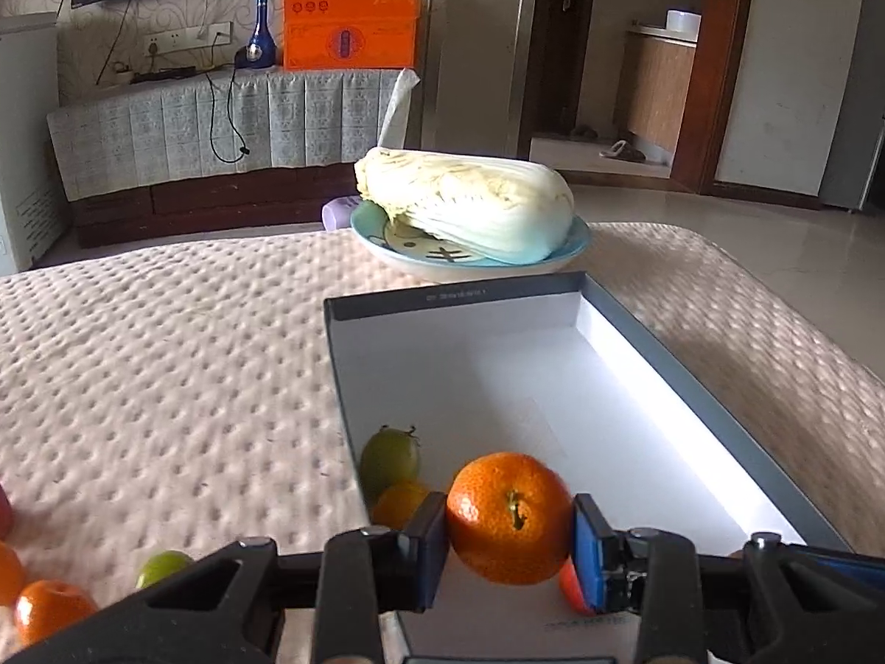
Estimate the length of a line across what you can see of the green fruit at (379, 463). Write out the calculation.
True span ≈ 3.1 cm
Edges: (358, 476), (418, 442)
Span in pixels = √((418 - 358)² + (476 - 442)²) = 69 px
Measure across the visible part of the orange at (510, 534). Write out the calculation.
True span ≈ 3.5 cm
Edges: (510, 452), (510, 584)
Span in pixels = 584 - 452 = 132 px
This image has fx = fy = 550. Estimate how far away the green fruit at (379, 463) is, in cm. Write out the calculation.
Distance = focal length · true span / span in pixels = 550 · 3.1 / 69 = 24.7 cm
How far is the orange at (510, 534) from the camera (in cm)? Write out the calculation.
Distance = focal length · true span / span in pixels = 550 · 3.5 / 132 = 14.6 cm
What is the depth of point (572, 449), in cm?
28.3
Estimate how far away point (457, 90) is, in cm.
188.6
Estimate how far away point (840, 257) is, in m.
2.212
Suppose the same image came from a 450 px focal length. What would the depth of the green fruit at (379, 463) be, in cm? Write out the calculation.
Distance = focal length · true span / span in pixels = 450 · 3.1 / 69 = 20.2 cm
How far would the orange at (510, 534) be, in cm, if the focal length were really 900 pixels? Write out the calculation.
Distance = focal length · true span / span in pixels = 900 · 3.5 / 132 = 23.9 cm
